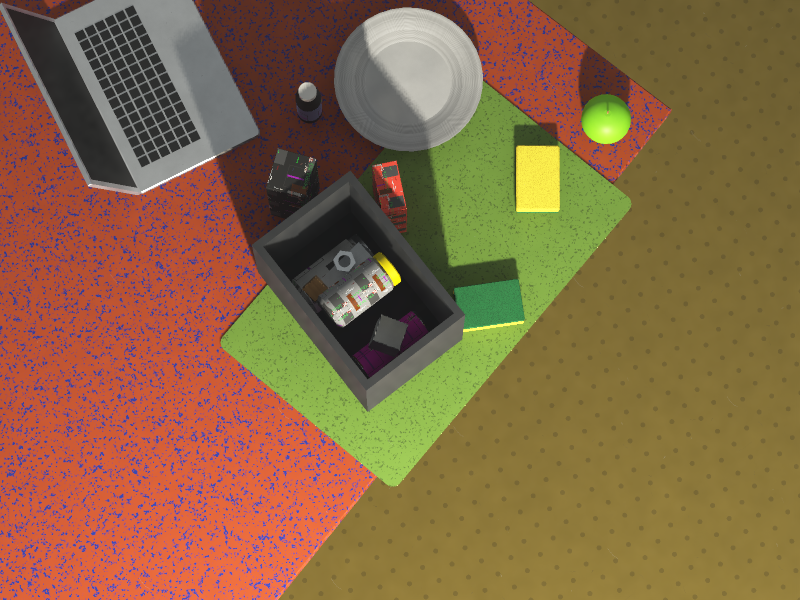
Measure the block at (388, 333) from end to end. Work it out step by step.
Physical size ≈ 5.8 cm
Edge pixels: (382, 352), (394, 319)
Apparent size = √((394 − 382)² + (352 − 319)²) = 35 px
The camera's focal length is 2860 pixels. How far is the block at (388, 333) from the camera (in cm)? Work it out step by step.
Depth = focal length × physical size ÷ apparent size = 2860 × 5.8 ÷ 35 = 473.9 cm
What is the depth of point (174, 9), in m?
4.874
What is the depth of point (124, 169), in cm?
479.4
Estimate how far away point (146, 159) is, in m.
4.822
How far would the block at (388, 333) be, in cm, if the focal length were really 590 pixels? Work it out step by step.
Depth = focal length × physical size ÷ apparent size = 590 × 5.8 ÷ 35 = 97.8 cm
